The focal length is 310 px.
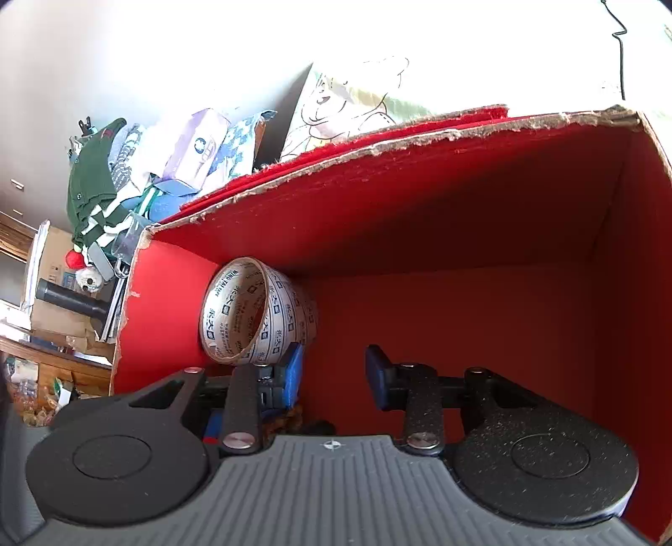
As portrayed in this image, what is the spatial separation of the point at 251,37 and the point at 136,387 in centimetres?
51.9

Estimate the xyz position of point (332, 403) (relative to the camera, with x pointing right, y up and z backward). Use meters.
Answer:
(-0.001, -0.097, -0.220)

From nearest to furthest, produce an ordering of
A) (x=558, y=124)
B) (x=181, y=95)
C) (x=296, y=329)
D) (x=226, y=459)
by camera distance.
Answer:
(x=226, y=459) < (x=558, y=124) < (x=296, y=329) < (x=181, y=95)

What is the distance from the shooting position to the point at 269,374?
0.313 ft

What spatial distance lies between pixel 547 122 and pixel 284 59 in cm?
51.2

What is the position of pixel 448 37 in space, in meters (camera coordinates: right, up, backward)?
(0.143, 0.293, -0.289)

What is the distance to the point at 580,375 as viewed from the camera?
13.6 centimetres

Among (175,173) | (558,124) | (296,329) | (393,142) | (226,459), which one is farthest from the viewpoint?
(175,173)

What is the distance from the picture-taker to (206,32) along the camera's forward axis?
381 mm

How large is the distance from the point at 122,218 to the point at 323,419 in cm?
52.0

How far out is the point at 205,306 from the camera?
0.244m

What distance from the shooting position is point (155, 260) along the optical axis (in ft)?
0.691

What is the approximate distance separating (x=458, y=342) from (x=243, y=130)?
46.9cm

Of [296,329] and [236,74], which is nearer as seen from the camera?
[296,329]

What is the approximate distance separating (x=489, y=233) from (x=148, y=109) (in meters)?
0.735

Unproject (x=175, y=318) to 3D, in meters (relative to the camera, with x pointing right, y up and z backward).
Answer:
(-0.124, -0.036, -0.223)

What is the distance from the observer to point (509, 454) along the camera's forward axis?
4.8 centimetres

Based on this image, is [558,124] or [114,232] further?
[114,232]

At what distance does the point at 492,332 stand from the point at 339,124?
268 millimetres

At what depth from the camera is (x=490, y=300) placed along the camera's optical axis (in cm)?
18.4

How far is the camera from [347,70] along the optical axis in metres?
0.360

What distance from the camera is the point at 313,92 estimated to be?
15.17 inches

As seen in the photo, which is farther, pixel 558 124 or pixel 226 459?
pixel 558 124
